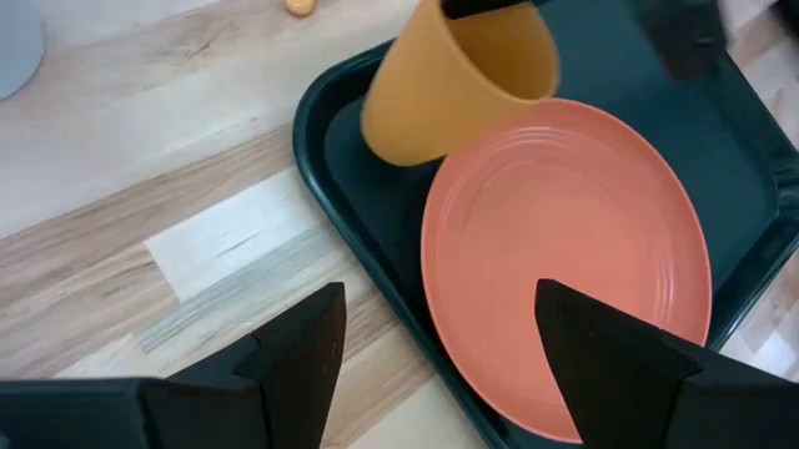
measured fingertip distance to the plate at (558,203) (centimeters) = 26
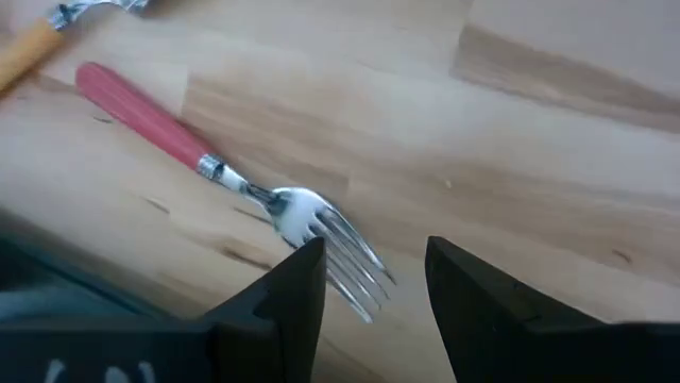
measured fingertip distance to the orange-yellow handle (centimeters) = 21
